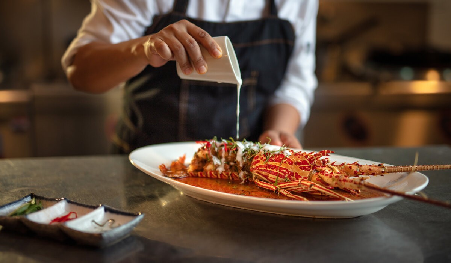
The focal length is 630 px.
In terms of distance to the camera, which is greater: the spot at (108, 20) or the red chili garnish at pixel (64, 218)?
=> The spot at (108, 20).
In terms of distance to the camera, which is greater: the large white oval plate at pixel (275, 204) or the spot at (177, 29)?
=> The spot at (177, 29).
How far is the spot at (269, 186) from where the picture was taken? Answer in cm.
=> 100.3 cm.
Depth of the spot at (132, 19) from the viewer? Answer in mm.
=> 1320 mm.
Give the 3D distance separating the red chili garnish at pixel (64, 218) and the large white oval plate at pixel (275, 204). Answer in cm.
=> 29.6 cm.
